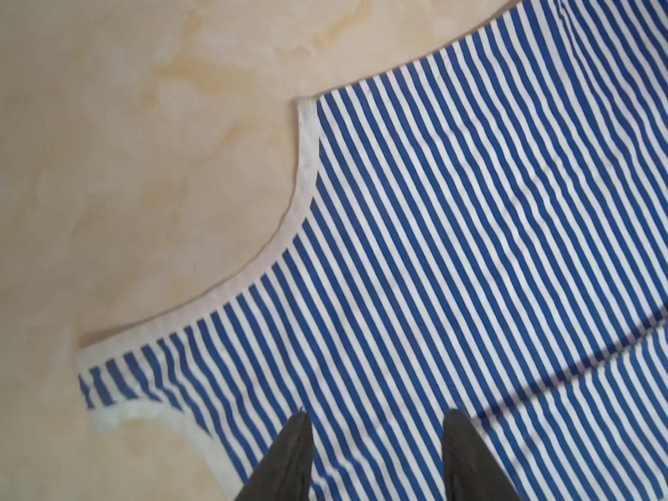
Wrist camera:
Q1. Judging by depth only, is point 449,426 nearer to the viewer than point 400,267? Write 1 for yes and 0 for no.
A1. 1

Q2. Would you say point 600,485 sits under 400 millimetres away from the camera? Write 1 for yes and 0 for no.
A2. 1

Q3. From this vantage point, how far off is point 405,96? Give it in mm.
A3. Roughly 223 millimetres

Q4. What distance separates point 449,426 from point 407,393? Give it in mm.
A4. Roughly 143 millimetres

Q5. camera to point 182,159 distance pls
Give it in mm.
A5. Roughly 235 millimetres

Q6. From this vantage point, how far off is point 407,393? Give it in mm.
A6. Roughly 220 millimetres

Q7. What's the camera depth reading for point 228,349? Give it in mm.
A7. Roughly 231 millimetres

